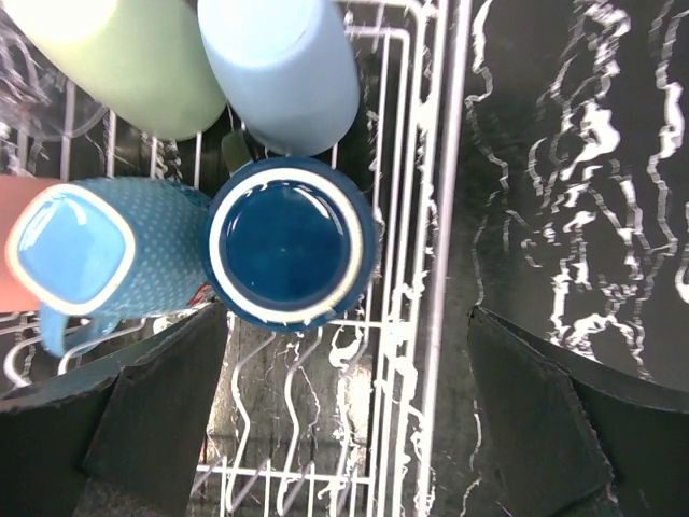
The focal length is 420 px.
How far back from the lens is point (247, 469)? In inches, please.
12.3 in.
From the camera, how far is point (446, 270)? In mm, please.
305 mm.
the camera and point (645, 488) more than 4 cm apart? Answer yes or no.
Yes.
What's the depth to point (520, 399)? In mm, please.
102 mm.
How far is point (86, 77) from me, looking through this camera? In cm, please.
18.4 cm.
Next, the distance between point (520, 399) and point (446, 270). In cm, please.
20.7 cm.
